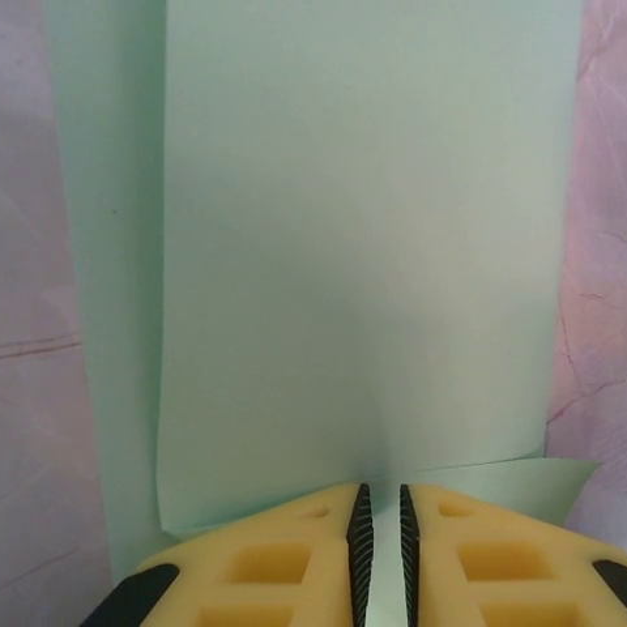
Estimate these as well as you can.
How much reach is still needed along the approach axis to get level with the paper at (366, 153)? 18 millimeters
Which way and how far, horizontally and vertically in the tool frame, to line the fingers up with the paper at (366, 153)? left 3 millimeters; up 60 millimeters
